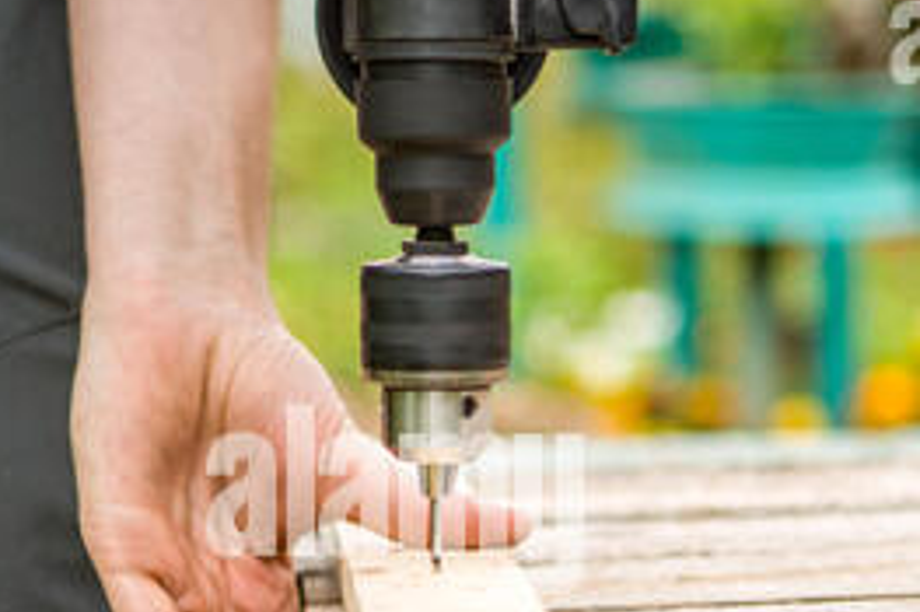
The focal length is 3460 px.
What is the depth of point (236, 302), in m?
0.985
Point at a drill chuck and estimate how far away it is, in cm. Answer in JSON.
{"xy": [435, 351], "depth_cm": 86.2}
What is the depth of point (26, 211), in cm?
99.4
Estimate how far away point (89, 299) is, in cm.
97.2
